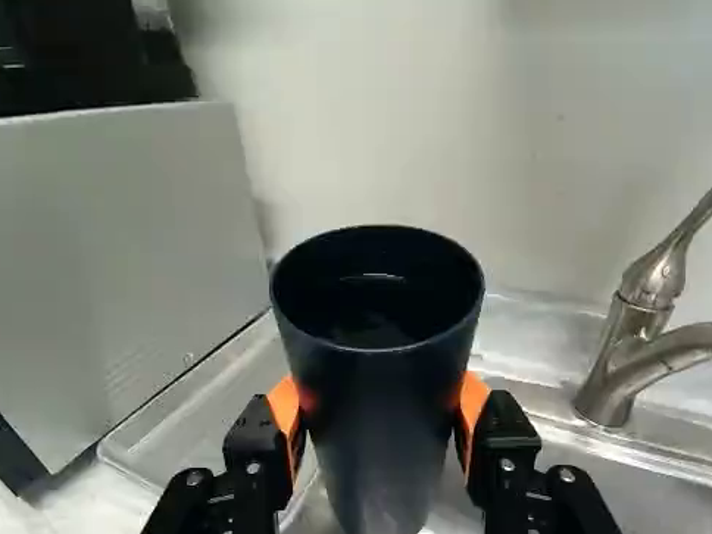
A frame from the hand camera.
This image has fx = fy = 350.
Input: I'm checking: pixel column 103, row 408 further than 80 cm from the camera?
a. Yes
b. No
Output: b
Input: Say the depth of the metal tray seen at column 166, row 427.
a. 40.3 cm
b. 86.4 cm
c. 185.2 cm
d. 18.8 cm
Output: a
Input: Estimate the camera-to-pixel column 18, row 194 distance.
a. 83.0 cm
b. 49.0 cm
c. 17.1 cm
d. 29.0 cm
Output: d
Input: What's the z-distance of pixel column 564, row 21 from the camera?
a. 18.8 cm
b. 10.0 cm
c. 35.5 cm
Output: c
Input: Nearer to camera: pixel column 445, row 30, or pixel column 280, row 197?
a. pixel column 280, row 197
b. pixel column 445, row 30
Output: b
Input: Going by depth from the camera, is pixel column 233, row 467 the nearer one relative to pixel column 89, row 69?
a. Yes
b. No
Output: a
